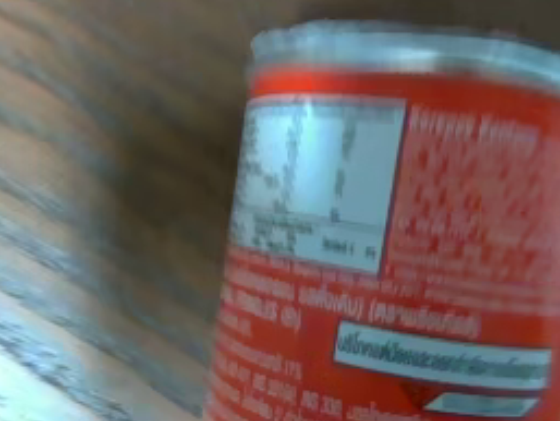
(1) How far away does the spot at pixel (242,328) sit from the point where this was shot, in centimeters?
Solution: 11.3 centimeters
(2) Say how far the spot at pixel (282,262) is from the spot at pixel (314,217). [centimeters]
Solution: 0.9 centimeters
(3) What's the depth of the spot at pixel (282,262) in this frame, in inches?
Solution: 4.3 inches
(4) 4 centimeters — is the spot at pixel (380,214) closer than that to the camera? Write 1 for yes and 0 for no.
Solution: 0
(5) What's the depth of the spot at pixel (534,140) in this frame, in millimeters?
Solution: 99 millimeters
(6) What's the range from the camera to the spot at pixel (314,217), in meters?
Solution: 0.105 meters
